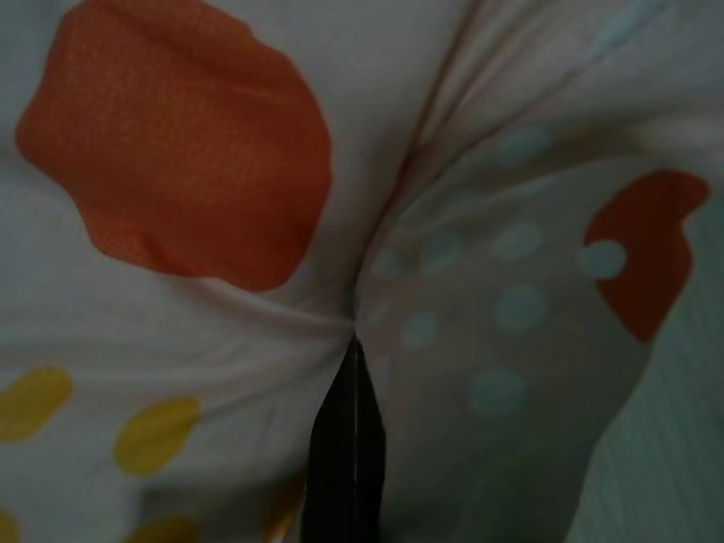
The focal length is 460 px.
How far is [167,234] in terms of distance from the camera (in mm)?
83

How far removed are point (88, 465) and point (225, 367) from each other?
31 millimetres

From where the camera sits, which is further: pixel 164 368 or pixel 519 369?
pixel 164 368

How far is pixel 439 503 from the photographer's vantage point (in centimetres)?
6.0

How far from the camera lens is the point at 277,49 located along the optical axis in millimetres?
75

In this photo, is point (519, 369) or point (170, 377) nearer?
point (519, 369)

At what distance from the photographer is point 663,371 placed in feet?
0.383

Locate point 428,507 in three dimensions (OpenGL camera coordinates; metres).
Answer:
(0.009, -0.032, -0.061)

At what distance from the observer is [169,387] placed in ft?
0.292

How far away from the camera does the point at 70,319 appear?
0.085 meters

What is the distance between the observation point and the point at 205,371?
90mm

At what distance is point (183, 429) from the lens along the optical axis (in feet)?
0.291

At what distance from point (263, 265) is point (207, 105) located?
0.030 metres

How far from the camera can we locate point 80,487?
86 mm

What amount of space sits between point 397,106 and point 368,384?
47 millimetres

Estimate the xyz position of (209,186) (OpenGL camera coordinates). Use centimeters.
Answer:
(-2.6, 1.4, -7.9)

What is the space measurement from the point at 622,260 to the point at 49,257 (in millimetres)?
98

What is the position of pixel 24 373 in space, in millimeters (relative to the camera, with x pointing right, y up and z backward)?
(-63, -20, -85)

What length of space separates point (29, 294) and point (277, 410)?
5.1 cm

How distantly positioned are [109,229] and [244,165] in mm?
29
